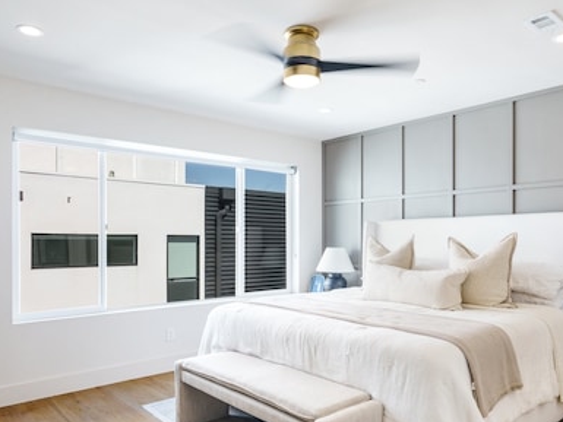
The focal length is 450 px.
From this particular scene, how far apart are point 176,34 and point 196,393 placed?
2.28 metres

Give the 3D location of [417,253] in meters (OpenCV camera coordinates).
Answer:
(1.34, 0.42, 4.32)

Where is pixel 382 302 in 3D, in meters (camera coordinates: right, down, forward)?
(0.79, 0.72, 3.39)

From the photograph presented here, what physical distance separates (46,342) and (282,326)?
2.14 metres

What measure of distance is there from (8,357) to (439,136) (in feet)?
14.0

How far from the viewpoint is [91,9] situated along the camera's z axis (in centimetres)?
257

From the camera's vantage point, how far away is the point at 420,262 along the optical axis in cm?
411

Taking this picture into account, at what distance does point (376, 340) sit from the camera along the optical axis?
86.9 inches

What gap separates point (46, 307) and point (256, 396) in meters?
2.57

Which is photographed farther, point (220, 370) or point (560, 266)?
point (560, 266)

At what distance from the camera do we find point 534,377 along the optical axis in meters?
2.43

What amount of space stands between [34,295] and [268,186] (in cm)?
272

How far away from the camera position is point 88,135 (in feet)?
12.9

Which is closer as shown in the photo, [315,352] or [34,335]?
[315,352]

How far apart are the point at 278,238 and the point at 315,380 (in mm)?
3213

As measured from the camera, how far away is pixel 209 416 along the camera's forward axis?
2.97 m

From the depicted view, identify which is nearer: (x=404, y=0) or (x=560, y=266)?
(x=404, y=0)

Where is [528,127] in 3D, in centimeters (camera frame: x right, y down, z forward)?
(213, -71, 382)

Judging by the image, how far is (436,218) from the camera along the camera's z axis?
14.4 ft

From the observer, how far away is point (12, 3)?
2507 mm

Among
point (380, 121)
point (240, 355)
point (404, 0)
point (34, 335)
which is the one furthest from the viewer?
point (380, 121)

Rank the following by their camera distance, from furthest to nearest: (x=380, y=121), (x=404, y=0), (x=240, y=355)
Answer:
(x=380, y=121)
(x=240, y=355)
(x=404, y=0)

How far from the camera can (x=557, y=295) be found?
10.1ft
